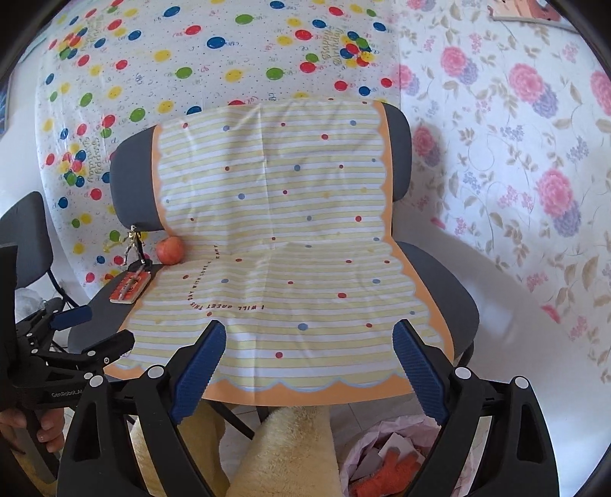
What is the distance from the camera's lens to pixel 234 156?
45.8 centimetres

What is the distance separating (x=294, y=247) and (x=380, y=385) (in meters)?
0.37

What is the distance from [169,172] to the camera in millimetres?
465

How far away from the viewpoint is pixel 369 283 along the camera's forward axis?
432mm

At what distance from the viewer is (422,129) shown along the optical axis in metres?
0.66

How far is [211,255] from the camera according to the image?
22.37 inches

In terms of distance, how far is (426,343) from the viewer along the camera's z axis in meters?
0.30

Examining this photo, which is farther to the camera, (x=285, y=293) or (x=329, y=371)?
(x=285, y=293)

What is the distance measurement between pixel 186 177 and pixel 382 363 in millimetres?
538

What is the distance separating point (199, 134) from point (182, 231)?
0.814 ft

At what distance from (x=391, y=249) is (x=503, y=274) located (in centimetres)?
36.5

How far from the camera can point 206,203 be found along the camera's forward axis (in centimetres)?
49.5

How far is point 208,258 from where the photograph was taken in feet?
1.81

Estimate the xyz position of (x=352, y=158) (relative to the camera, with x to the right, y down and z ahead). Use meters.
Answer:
(0.101, -0.234, 0.499)

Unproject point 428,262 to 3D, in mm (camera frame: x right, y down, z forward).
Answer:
(258, 4, 459)

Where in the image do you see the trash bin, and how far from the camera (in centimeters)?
(386, 455), 36.0 centimeters

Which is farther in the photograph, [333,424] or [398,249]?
[333,424]
